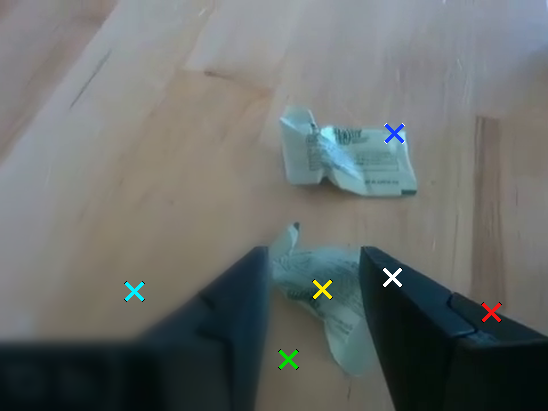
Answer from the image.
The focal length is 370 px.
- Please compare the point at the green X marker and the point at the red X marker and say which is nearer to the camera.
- the point at the red X marker
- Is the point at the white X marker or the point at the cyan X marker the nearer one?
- the point at the white X marker
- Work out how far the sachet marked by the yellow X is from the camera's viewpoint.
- 11.7 centimetres
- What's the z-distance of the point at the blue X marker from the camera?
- 14.5 centimetres
